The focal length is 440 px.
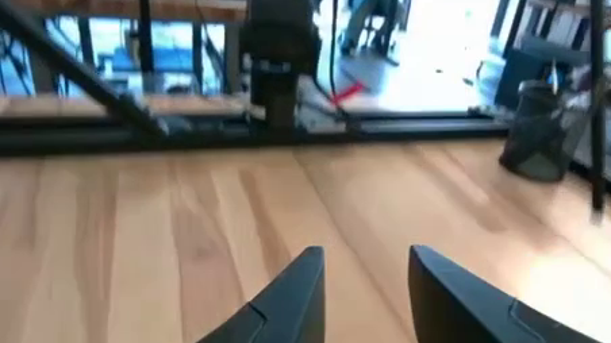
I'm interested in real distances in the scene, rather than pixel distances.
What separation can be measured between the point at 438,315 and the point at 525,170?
19.65 inches

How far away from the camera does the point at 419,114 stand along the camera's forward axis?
0.621 m

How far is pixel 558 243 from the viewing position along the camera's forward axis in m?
0.398

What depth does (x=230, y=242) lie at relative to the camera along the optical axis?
1.181 feet

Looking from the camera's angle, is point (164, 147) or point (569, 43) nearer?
point (164, 147)

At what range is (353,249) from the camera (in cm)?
36.5

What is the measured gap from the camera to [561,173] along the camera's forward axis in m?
0.515

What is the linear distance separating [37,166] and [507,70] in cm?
349.0

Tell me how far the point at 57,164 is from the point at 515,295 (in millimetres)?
435

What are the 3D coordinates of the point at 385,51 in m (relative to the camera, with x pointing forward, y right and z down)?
(4.316, 0.791, -1.164)

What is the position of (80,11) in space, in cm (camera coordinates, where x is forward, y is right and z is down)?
(128.0, -62.4, -44.4)

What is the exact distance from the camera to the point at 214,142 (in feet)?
1.630

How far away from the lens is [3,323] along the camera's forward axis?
0.885 ft

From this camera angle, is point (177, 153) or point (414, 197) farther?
point (177, 153)

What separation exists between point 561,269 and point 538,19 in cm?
386.5

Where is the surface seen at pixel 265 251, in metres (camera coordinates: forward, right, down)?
(0.353, -0.031, 0.065)

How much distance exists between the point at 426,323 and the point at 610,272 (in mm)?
375

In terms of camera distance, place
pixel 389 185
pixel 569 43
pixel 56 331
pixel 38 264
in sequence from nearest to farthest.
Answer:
pixel 56 331 → pixel 38 264 → pixel 389 185 → pixel 569 43

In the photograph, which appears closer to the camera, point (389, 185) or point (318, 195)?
point (318, 195)

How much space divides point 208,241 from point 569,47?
3.613 meters

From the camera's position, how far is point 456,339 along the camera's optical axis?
0.074 metres

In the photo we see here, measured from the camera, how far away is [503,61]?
373.3 centimetres

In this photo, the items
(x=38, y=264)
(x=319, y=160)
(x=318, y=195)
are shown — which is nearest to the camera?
(x=38, y=264)
